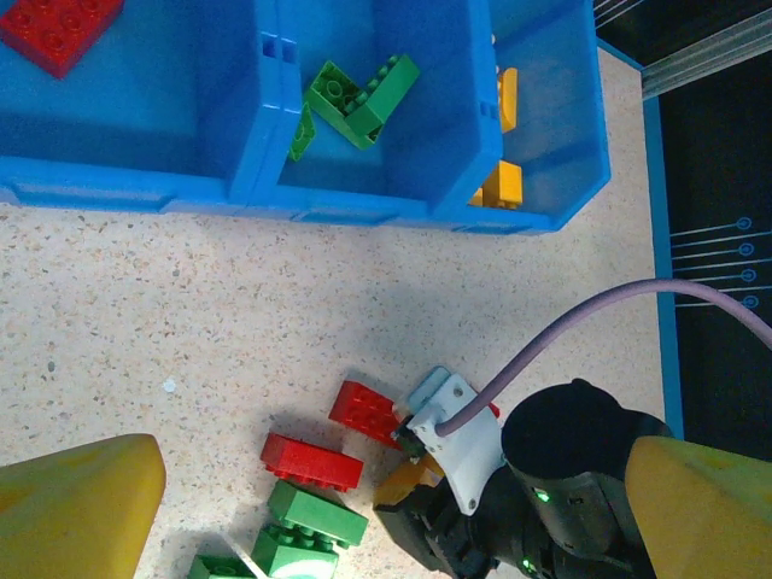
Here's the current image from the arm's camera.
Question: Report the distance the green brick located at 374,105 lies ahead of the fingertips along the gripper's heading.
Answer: around 28.8 cm

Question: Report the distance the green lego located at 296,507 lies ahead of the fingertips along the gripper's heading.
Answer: around 13.7 cm

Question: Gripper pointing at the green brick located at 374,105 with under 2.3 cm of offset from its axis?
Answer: no

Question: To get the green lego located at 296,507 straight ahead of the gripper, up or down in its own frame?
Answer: down

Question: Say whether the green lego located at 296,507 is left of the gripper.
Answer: yes

